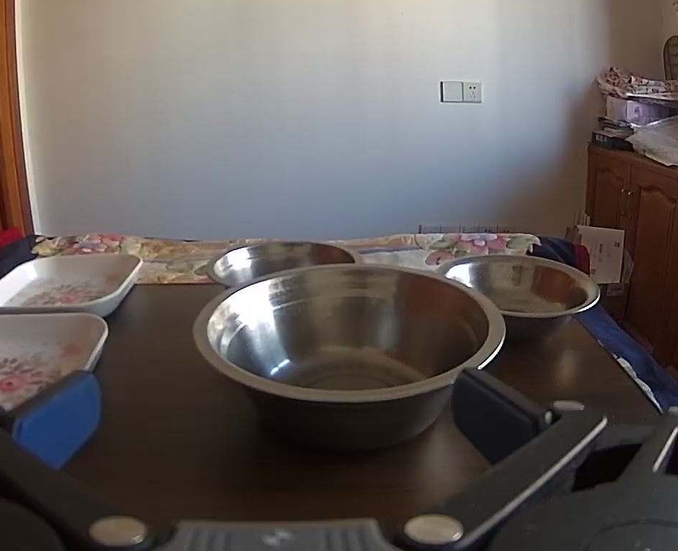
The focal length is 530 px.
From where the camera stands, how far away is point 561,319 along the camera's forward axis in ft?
1.151

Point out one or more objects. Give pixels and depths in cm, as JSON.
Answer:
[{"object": "large bowl", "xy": [349, 346], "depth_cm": 35.9}]

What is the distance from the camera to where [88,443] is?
10.46 inches

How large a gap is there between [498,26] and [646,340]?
1341mm

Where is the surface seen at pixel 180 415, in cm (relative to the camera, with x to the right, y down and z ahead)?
(-9.2, 8.4, 30.1)

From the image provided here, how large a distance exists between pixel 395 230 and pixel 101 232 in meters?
1.305

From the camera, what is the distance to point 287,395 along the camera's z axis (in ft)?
0.756

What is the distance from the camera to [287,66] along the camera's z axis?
2.028 meters

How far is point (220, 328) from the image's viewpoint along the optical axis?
30.4 cm

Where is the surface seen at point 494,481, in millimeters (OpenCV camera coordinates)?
(23, 29, 70)

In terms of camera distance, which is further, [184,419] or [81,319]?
[81,319]

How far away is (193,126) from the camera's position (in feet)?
6.899

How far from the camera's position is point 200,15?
1.954 metres

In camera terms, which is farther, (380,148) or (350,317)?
(380,148)

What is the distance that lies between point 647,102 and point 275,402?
2.074 meters

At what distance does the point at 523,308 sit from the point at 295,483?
0.834ft

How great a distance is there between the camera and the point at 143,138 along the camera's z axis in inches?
83.32

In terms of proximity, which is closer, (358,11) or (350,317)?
(350,317)
